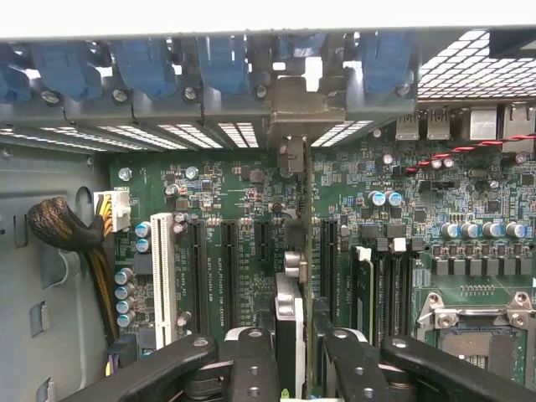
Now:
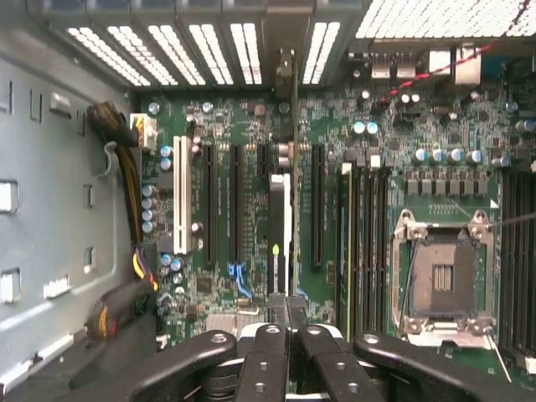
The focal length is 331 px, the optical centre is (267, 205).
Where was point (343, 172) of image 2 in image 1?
[361, 259]
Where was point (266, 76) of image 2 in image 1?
[265, 143]
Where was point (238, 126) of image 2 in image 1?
[230, 194]
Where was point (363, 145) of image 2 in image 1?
[383, 216]
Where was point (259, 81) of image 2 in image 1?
[255, 145]
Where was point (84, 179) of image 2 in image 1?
[31, 300]
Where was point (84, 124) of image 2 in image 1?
[26, 229]
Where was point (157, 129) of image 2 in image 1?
[131, 200]
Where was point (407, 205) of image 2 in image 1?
[434, 287]
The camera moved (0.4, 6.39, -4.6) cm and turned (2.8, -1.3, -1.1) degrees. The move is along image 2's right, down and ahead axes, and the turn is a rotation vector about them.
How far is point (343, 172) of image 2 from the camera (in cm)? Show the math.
Same point in image 1: (361, 259)
Lens distortion: small
Without the rotation = (361, 259) rotated by (-2.8, 1.3, 1.1) degrees = (369, 278)
Disparity in y = 278 - 172 = 106 px
Pixels from centre = 278 - 205 = 73 px
Depth = (focal length * move down - pixels from centre * move ahead) / disparity = (331 * 6.39 - 73 * (-4.6)) / 106 = (2115.09 - (-335.8)) / 106 = 2450.89 / 106 = 23.1 cm
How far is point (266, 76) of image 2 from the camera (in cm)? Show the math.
Same point in image 1: (265, 143)
Lens distortion: small
Without the rotation = (265, 143) rotated by (-2.8, 1.3, 1.1) degrees = (274, 160)
Disparity in y = 160 - 76 = 84 px
Pixels from centre = 160 - 205 = -45 px
Depth = (focal length * move down - pixels from centre * move ahead) / disparity = (331 * 6.39 - (-45) * (-4.6)) / 84 = (2115.09 - 207) / 84 = 1908.09 / 84 = 22.7 cm
